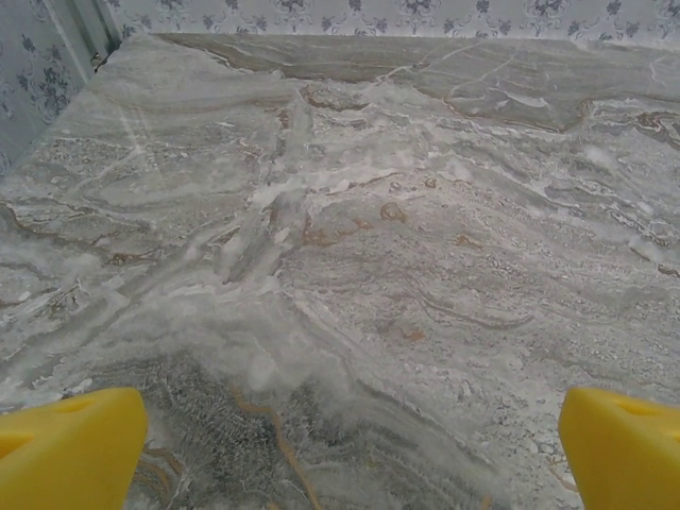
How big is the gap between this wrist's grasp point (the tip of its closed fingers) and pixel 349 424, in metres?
0.069

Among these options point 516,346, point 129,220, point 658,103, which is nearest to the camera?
point 516,346

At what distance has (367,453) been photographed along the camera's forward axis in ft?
0.491

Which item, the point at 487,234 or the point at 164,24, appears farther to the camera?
the point at 164,24

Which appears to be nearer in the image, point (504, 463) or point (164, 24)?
point (504, 463)

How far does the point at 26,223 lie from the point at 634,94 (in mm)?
406

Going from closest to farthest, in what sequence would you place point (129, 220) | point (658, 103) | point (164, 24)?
point (129, 220) < point (658, 103) < point (164, 24)

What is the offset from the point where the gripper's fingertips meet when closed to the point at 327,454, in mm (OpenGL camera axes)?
(-6, -37, -56)

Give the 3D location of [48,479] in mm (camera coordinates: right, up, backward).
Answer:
(-46, -36, -66)

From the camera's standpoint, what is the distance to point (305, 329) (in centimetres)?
18.1

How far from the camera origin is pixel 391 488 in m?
0.143

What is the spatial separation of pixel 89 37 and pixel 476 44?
1.166ft

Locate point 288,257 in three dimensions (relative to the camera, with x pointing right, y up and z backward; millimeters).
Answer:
(-24, -1, -206)

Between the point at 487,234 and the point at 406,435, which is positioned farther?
the point at 487,234

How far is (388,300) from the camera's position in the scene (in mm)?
191

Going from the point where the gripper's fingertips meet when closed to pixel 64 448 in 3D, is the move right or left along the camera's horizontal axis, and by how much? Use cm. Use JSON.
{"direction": "left", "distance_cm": 4.8}

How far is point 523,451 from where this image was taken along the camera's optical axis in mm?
150

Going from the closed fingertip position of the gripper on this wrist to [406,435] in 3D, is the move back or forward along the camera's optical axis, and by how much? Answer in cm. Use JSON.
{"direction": "forward", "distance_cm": 6.1}

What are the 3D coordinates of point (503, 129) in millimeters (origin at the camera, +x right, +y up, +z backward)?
(109, 83, -275)

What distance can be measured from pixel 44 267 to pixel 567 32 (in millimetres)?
436

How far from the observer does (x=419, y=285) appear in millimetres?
196

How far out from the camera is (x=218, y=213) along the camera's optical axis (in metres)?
0.226

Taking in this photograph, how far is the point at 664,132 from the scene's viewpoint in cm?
27.2

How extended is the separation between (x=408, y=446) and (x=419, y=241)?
0.100 metres

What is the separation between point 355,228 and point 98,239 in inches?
5.26

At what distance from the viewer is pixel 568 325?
182mm

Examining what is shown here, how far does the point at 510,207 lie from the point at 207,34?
305 millimetres
